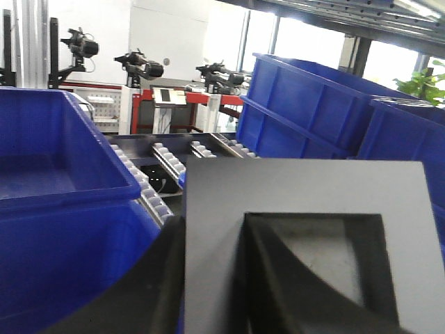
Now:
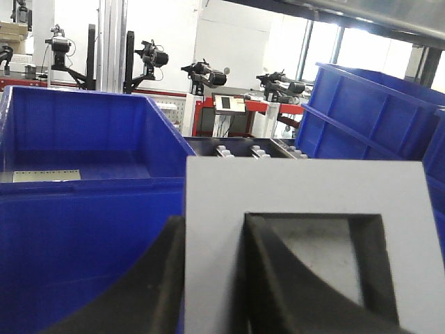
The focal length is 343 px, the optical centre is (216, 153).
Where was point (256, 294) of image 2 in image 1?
on the gripper
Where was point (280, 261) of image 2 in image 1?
on the gripper
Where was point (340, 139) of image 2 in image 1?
[279, 131]
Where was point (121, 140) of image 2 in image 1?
[36, 144]
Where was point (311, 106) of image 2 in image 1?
[250, 98]
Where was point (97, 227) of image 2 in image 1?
out of view
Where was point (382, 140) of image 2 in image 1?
[320, 132]
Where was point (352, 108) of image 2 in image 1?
[290, 99]
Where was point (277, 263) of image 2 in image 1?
on the gripper
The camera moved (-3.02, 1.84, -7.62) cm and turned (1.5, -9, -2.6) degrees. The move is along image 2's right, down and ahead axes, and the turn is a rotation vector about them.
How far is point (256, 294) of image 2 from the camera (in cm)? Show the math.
In image 1: it moves with the camera, so can't triangulate
Depth by eye ≈ 9.1 cm
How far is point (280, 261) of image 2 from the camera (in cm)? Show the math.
In image 1: it moves with the camera, so can't triangulate
Depth by eye ≈ 8.5 cm
